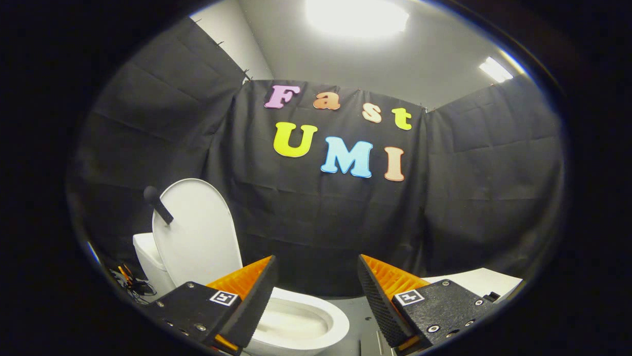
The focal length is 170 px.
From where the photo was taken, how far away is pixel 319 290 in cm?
100.9

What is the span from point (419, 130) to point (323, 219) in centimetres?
113.8

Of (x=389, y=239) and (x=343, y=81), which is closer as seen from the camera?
(x=389, y=239)

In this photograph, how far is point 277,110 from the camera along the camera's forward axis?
1.145 m

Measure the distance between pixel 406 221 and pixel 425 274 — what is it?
54.7 centimetres

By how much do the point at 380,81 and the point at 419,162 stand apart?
1203 mm

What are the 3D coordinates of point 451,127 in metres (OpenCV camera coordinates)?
(1.094, -0.496, 0.979)

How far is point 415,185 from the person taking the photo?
1.081m

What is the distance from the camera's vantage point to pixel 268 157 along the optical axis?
3.557 feet

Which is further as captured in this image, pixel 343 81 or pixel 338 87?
pixel 343 81

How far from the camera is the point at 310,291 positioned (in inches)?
39.64

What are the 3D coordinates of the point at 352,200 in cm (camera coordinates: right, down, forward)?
(24.3, 17.0, 107.5)

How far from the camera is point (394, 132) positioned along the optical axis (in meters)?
1.158

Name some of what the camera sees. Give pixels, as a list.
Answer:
- grey floor (367, 314)
- white toilet (302, 324)
- white block (484, 280)

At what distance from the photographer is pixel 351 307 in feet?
2.783

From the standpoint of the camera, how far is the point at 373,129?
1.154 m

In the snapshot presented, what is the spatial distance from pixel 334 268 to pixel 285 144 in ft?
3.447

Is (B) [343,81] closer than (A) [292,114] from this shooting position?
No
